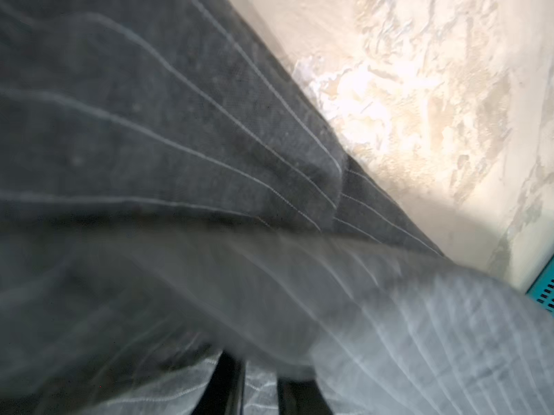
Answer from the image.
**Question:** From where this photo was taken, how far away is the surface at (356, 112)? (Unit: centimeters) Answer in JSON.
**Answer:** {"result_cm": 11.8}

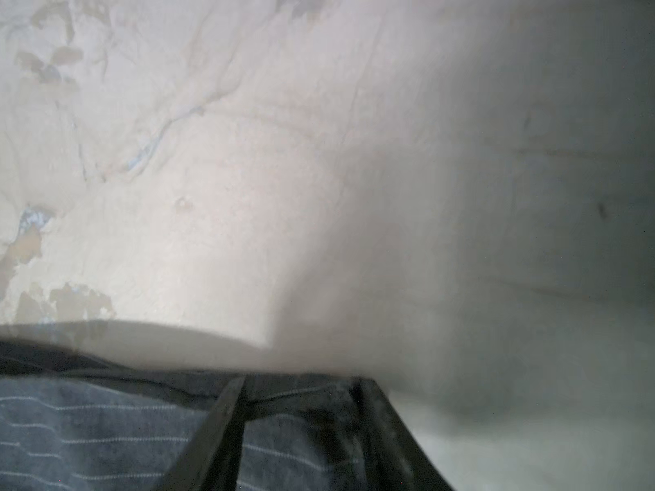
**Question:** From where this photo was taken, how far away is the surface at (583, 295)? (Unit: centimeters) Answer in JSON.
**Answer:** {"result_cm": 10.1}

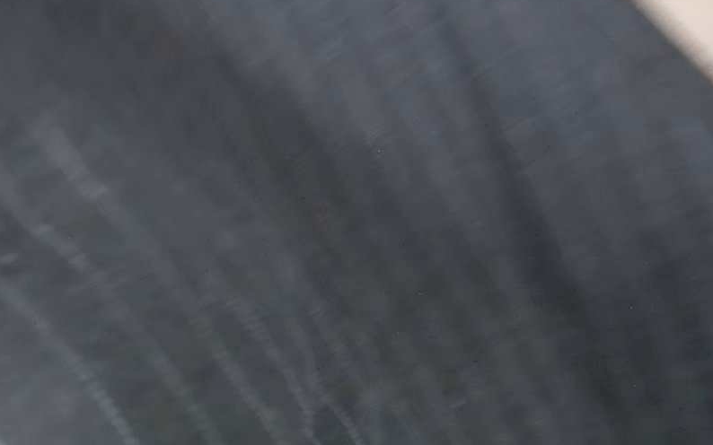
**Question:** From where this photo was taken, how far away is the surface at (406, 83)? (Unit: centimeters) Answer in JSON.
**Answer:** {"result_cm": 19.5}

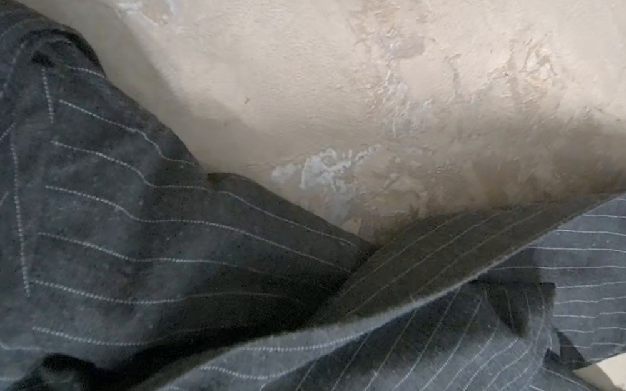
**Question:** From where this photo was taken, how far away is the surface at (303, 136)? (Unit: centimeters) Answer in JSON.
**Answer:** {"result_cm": 18.5}

